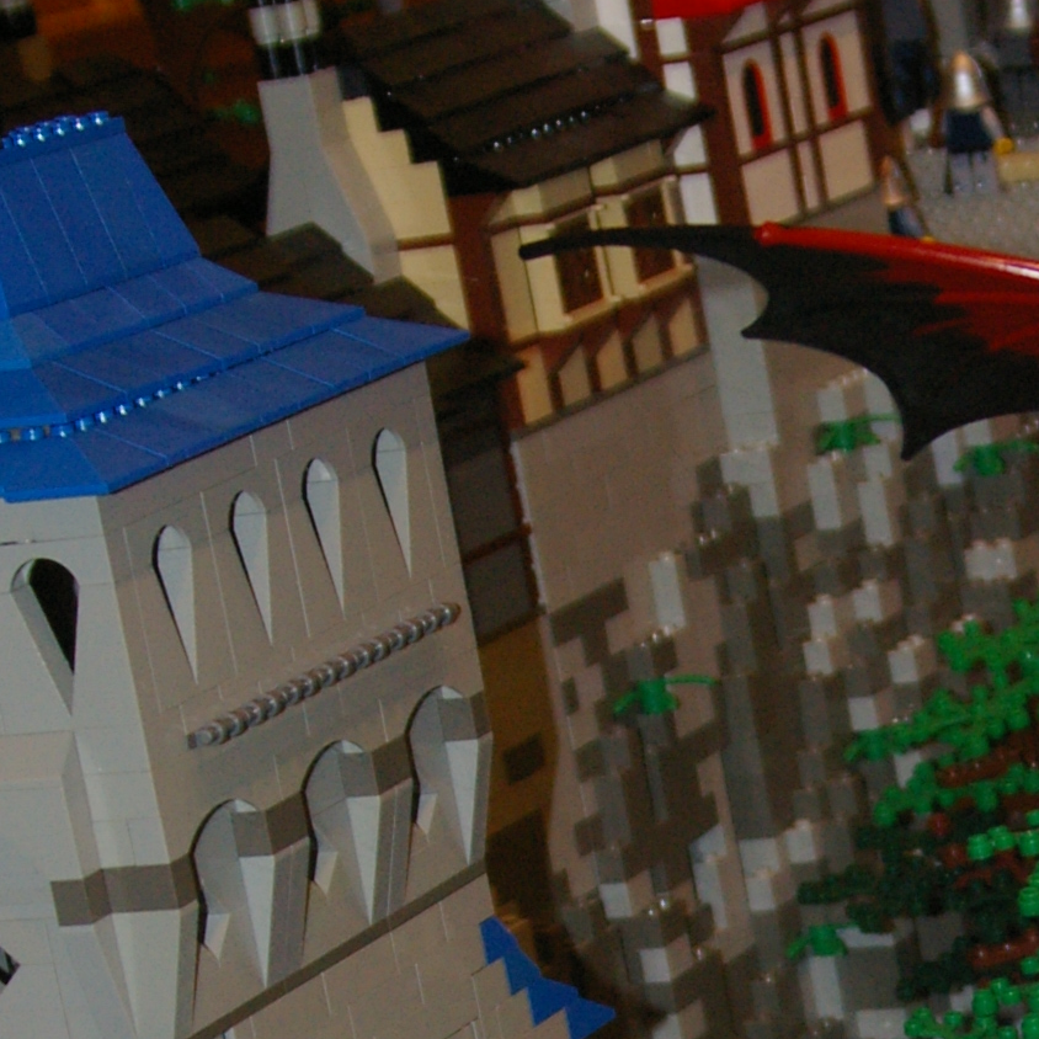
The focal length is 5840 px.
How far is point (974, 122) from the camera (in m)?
1.799
